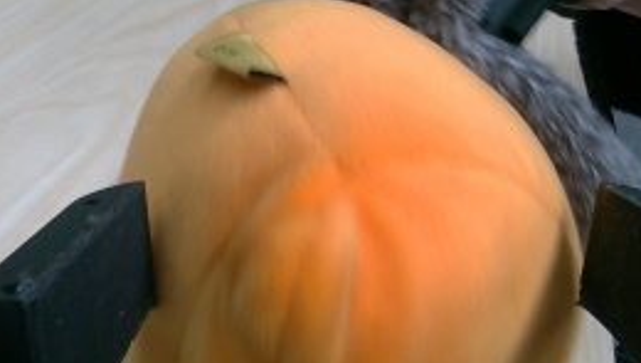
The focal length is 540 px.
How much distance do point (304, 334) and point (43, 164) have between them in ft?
0.490

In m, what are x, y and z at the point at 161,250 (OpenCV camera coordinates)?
(-0.028, 0.012, 0.096)

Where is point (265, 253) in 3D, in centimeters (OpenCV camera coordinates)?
(-1.0, 1.3, 9.6)

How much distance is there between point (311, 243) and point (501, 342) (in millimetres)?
35

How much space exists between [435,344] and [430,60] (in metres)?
0.048

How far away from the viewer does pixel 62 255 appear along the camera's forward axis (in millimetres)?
68

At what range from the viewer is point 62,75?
229 mm

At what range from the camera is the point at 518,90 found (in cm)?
14.2

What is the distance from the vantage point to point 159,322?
0.314 feet

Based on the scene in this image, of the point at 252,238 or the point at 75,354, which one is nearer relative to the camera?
the point at 75,354

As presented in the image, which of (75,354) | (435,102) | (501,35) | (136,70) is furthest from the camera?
(136,70)

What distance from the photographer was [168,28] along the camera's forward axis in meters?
0.271

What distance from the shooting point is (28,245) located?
0.234 feet

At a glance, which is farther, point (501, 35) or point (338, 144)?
point (501, 35)

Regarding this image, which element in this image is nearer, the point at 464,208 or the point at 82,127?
the point at 464,208

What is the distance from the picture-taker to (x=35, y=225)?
181mm

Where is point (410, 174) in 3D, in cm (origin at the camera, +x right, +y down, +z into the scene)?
(1.5, -0.1, 8.7)

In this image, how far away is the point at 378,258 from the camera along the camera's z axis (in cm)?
8.3

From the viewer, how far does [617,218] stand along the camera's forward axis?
90 mm

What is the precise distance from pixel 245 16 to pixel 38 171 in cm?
13.3

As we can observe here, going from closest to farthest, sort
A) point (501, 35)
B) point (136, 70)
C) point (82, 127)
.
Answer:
point (501, 35) → point (82, 127) → point (136, 70)
